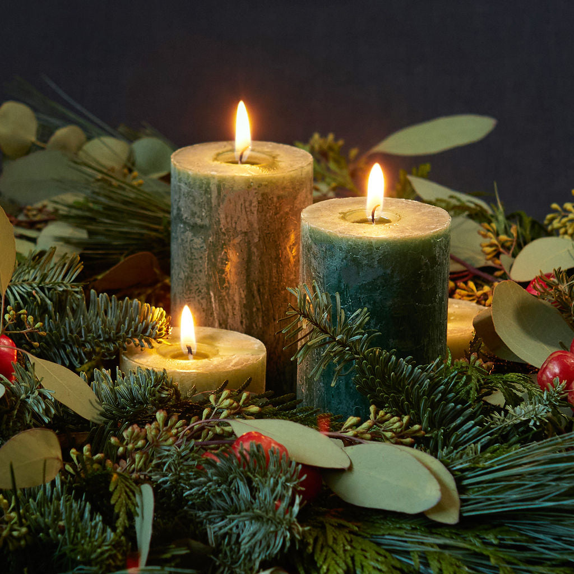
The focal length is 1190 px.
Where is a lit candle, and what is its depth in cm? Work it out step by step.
Position in the image: (240, 236)
Edge pixels: (240, 105), (267, 385)
Apparent size = sqrt((267 - 240)**2 + (385 - 105)**2) = 281 px
Actual size ~ 13.3 cm
Distance = focal length * actual size / apparent size = 1190 * 13.3 / 281 = 56.3 cm
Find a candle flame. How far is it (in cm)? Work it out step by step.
Position in the image: (242, 134)
Edge pixels: (242, 100), (242, 162)
Apparent size = 162 - 100 = 62 px
Actual size ~ 3.1 cm
Distance = focal length * actual size / apparent size = 1190 * 3.1 / 62 = 59.5 cm
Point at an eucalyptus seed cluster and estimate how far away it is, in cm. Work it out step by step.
Position in the image: (382, 428)
Edge pixels: (342, 425), (424, 431)
Apparent size = sqrt((424 - 342)**2 + (431 - 425)**2) = 82 px
Actual size ~ 3.1 cm
Distance = focal length * actual size / apparent size = 1190 * 3.1 / 82 = 45.0 cm
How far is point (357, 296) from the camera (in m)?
0.485
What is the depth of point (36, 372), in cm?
46.6
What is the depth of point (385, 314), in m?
0.485
